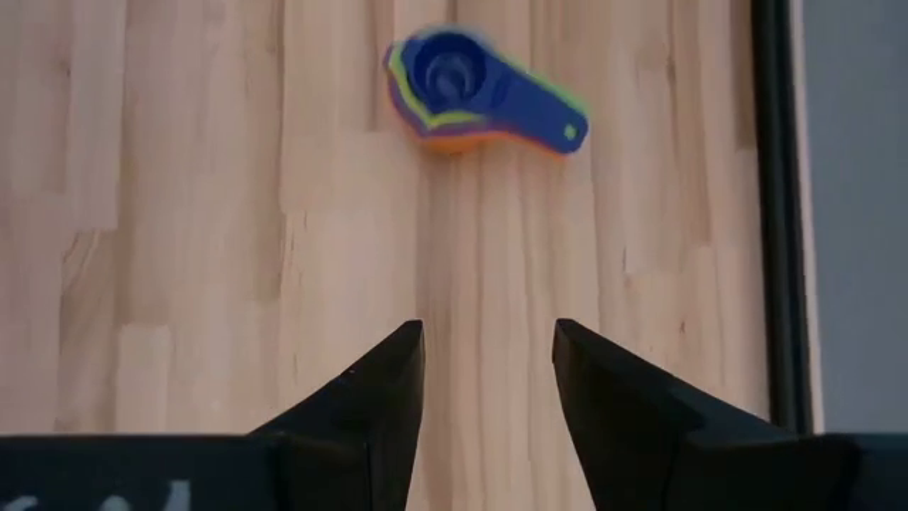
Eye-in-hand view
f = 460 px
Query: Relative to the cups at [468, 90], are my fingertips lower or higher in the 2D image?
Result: lower
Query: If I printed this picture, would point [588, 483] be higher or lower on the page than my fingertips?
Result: lower
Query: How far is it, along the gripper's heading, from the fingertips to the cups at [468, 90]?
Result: 9.3 inches
